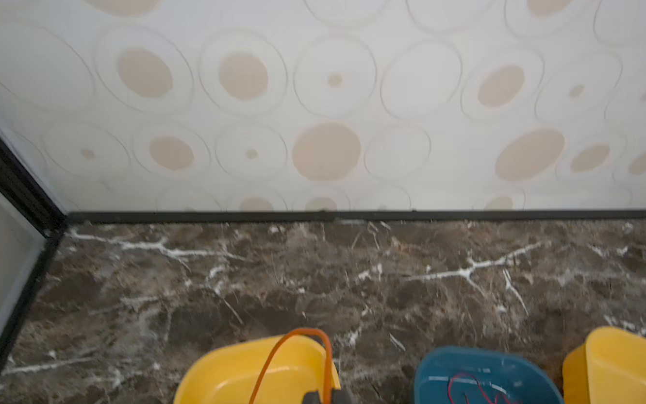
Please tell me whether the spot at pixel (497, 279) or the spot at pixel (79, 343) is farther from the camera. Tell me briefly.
The spot at pixel (497, 279) is deeper.
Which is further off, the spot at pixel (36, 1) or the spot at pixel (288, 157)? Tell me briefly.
the spot at pixel (288, 157)
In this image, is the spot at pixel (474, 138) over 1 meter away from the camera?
no
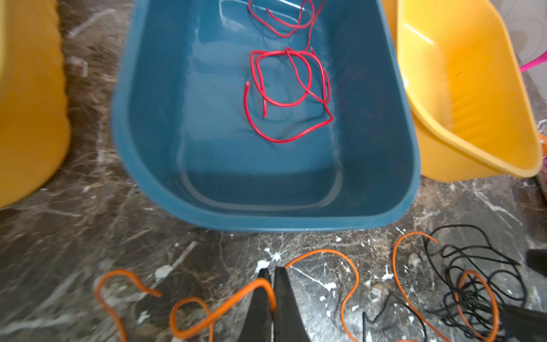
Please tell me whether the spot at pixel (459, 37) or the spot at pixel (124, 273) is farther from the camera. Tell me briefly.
The spot at pixel (459, 37) is deeper.
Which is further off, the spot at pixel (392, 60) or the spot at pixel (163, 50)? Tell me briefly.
the spot at pixel (392, 60)
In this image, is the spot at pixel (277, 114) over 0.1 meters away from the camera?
yes
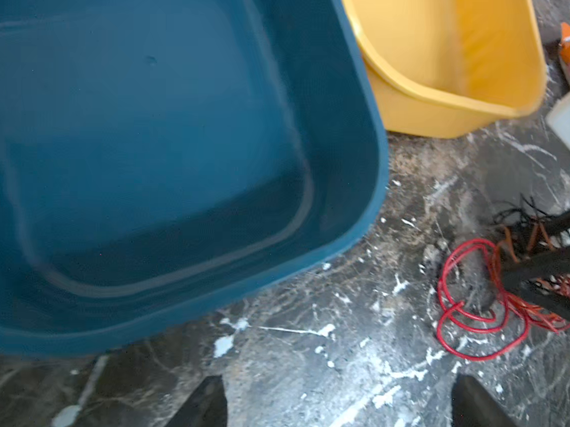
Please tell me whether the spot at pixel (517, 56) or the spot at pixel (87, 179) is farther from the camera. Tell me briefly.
The spot at pixel (517, 56) is deeper.
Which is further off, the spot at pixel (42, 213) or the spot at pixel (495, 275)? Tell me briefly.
the spot at pixel (495, 275)
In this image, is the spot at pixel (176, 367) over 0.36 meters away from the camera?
no
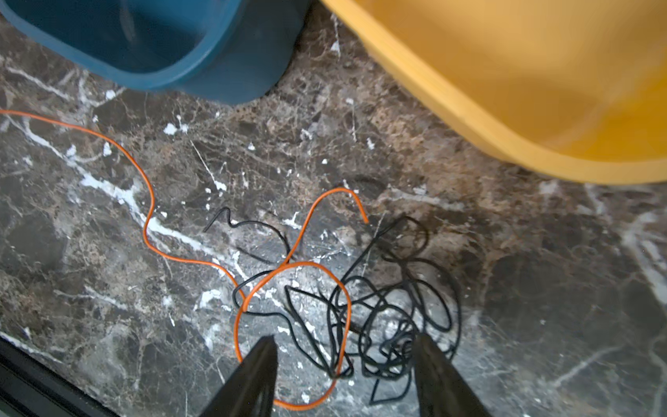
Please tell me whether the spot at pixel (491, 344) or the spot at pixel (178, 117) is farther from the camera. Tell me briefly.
The spot at pixel (178, 117) is deeper.
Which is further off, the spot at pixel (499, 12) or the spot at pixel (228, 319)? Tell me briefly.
the spot at pixel (228, 319)
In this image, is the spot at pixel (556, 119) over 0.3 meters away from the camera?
no
